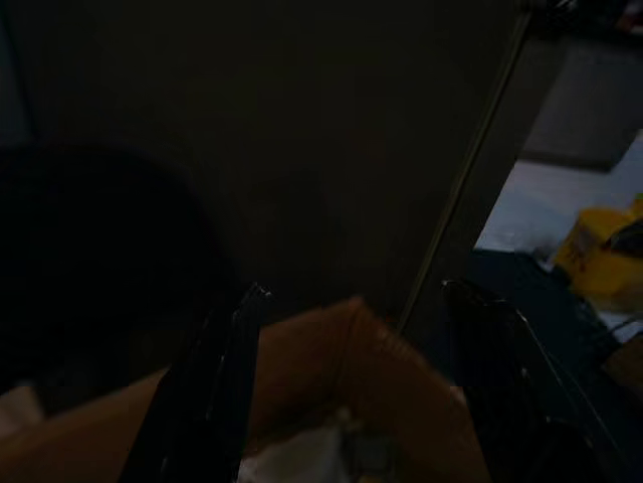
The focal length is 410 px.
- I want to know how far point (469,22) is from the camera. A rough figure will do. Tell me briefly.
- Maybe 407 millimetres.
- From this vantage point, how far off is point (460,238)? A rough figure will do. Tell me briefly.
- I'd say 547 millimetres.
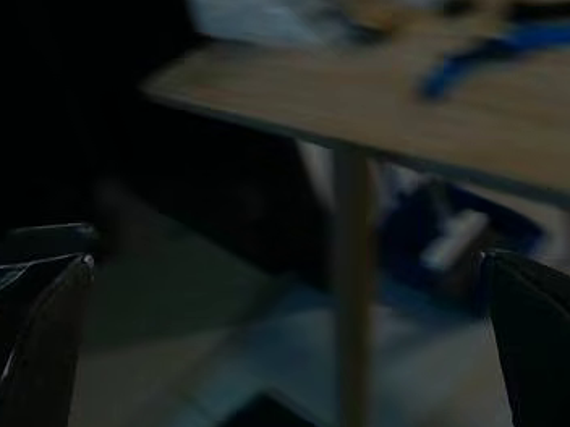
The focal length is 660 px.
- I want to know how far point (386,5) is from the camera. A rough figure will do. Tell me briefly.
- Maybe 526 millimetres.
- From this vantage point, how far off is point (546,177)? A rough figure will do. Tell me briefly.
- I'd say 327 millimetres.
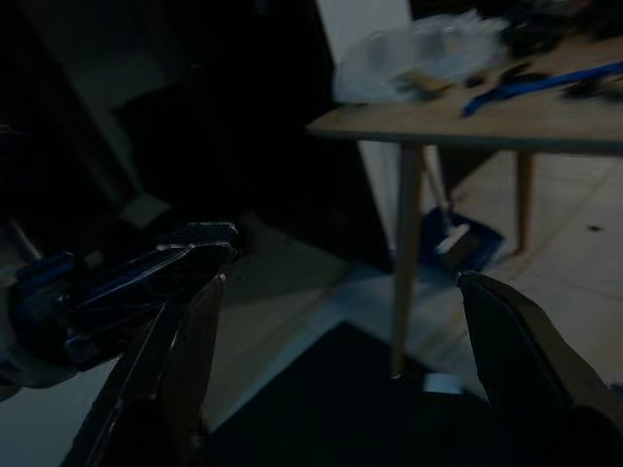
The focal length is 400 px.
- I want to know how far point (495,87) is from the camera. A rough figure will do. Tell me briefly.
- Maybe 546 millimetres.
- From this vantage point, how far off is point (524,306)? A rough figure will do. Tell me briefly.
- I'd say 86 millimetres.
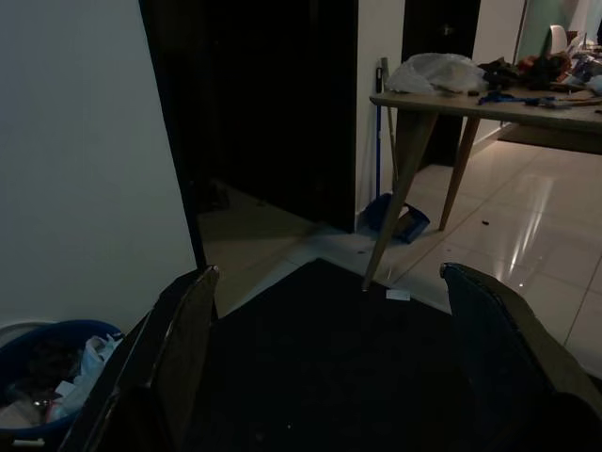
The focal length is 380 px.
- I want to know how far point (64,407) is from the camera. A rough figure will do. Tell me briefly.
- Maybe 798 millimetres.
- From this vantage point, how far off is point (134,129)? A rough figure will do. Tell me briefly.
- I'd say 935 millimetres.
